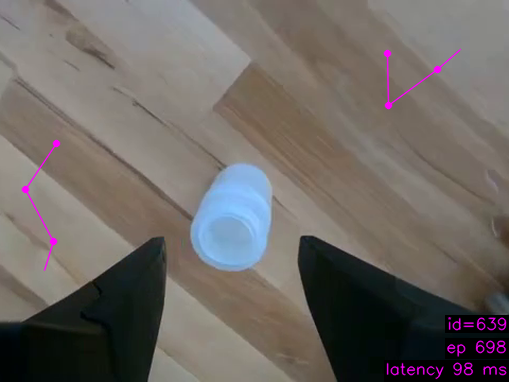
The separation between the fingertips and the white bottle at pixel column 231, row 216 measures 21 millimeters.
